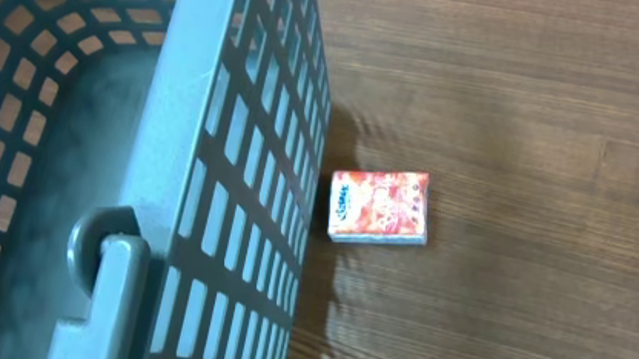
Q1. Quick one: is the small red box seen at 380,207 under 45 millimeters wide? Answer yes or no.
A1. no

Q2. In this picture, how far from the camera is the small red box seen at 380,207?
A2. 37.1 centimeters

